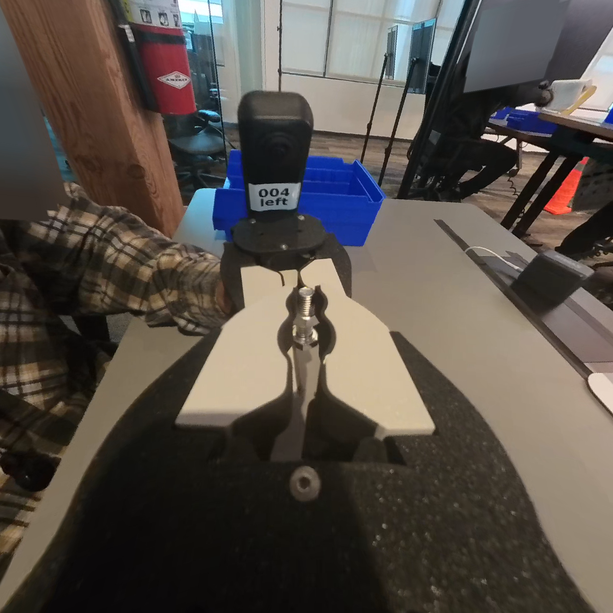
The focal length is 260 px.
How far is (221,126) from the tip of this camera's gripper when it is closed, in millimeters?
2623

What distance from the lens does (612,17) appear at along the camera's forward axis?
284.2cm

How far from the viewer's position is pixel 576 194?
2.076 metres

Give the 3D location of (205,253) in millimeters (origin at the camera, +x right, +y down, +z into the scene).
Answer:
(-128, -67, 325)

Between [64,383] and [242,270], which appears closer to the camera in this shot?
[242,270]

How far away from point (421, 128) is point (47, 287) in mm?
1335

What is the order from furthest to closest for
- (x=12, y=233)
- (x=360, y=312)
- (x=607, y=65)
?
(x=607, y=65), (x=12, y=233), (x=360, y=312)

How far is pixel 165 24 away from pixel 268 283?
65.3 centimetres

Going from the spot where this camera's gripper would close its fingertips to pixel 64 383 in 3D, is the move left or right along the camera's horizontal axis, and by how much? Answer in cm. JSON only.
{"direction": "left", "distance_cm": 28.0}

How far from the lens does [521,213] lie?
2176 millimetres

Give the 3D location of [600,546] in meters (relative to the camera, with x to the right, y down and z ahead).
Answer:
(0.241, 0.197, 0.211)

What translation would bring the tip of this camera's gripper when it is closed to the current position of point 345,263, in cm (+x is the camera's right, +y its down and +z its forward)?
(2.8, -2.2, 4.5)

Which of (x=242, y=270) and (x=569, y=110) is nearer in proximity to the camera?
(x=242, y=270)

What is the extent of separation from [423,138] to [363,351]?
134.9 centimetres

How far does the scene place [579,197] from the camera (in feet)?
6.745

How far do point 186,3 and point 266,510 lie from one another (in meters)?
4.935

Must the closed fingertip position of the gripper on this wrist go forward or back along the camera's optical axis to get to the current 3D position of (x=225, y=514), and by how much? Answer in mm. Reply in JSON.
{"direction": "back", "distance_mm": 99}

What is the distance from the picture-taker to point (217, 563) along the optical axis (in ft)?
0.130

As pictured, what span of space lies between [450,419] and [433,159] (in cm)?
250.3

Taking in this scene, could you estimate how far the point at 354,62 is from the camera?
390.0 cm

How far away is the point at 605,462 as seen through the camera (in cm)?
26.0

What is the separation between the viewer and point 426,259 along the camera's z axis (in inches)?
19.73

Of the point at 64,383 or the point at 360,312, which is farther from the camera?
the point at 64,383

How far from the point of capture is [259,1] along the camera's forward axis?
3.136 metres

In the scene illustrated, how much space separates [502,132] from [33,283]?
273.4cm

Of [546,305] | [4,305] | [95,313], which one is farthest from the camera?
[546,305]

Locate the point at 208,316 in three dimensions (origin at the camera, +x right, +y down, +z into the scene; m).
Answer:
(-0.114, 0.011, 0.299)
